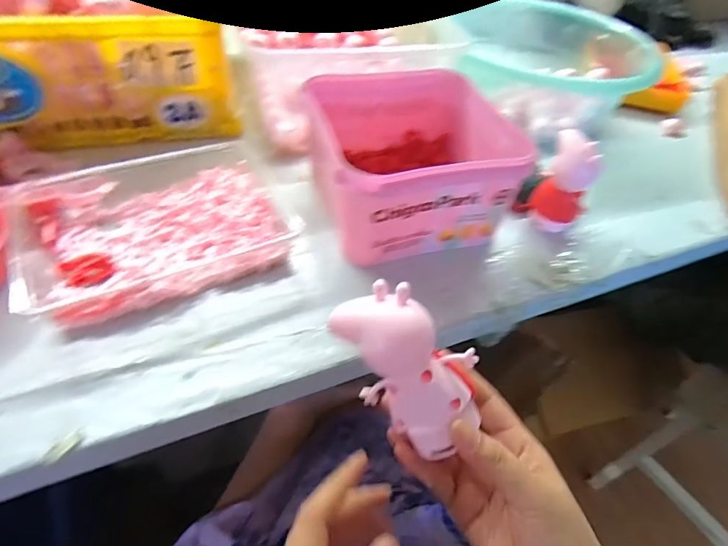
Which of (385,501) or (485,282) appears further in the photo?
(485,282)

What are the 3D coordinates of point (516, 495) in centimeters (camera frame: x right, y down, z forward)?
(8.4, 12.1, 23.7)

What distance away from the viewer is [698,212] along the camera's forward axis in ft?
1.850

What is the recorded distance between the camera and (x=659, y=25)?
90.8 cm

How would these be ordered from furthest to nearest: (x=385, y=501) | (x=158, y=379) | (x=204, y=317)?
(x=204, y=317) > (x=158, y=379) > (x=385, y=501)

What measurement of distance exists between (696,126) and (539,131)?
1.092ft

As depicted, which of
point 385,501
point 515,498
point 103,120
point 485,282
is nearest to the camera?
point 515,498

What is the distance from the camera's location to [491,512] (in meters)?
0.266

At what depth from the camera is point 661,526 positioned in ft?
3.133

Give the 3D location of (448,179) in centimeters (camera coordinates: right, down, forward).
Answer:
(7.6, -8.3, 38.9)

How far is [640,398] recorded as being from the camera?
2.835 ft

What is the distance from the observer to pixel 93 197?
17.90 inches

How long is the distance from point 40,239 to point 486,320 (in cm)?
41.9

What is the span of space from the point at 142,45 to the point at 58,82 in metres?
0.107

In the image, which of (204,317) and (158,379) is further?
(204,317)

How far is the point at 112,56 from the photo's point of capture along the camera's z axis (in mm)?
484

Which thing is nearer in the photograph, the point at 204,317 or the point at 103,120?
the point at 204,317

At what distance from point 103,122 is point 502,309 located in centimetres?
51.3

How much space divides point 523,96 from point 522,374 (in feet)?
1.458

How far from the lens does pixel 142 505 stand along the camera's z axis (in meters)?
0.724

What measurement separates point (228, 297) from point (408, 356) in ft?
0.728

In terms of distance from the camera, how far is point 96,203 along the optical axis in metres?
0.460

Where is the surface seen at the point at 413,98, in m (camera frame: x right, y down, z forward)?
(0.058, -0.203, 0.506)
